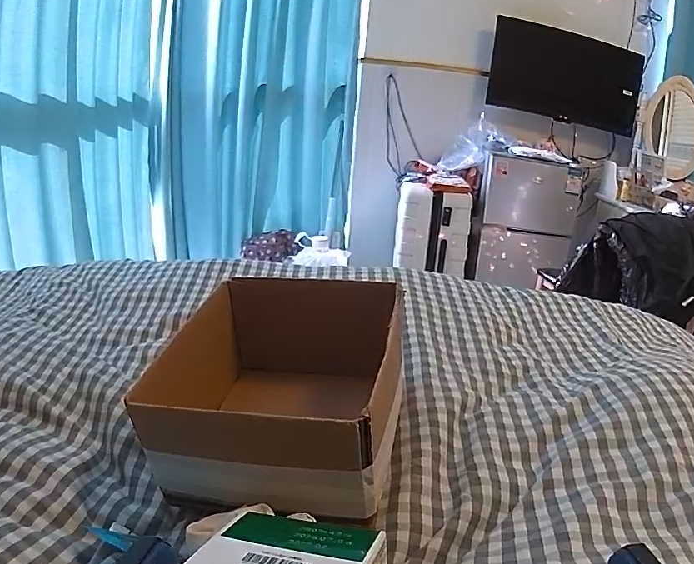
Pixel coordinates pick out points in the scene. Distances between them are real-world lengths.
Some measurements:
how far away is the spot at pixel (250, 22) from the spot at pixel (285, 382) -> 2.21 m
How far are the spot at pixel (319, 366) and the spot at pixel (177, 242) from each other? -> 2.15 m
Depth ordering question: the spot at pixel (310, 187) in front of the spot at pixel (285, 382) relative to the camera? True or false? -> false
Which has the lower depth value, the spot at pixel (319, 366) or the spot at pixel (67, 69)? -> the spot at pixel (319, 366)
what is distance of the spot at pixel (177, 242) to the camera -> 2.51 m
